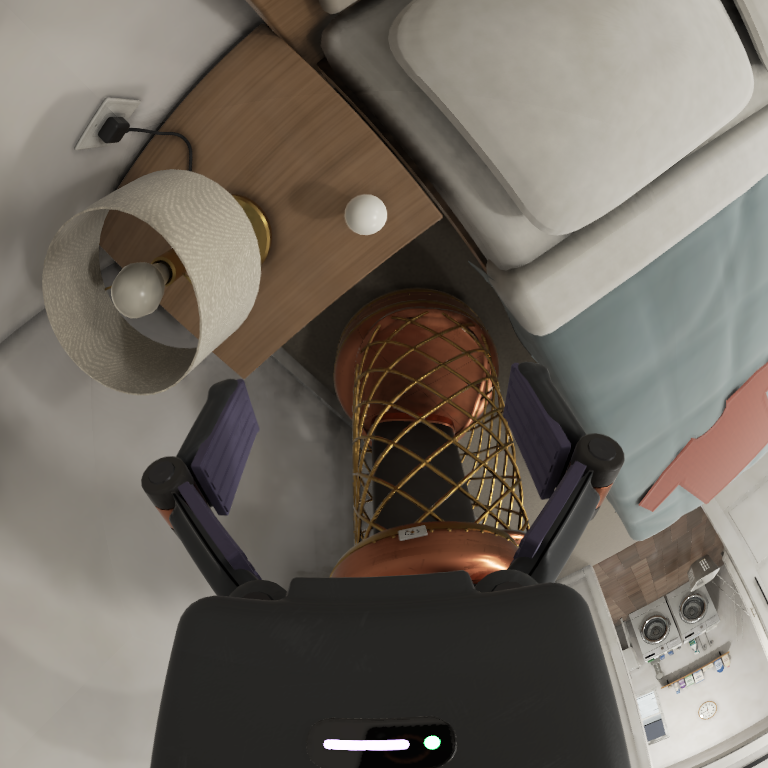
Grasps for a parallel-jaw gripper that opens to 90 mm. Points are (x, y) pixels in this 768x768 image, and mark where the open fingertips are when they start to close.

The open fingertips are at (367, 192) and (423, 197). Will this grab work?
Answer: No

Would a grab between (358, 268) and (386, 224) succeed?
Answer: No

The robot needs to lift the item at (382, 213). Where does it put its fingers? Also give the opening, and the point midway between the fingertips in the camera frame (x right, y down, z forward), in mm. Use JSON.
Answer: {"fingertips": [[337, 211], [393, 215]], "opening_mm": 78, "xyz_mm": [-26, -239, 484]}

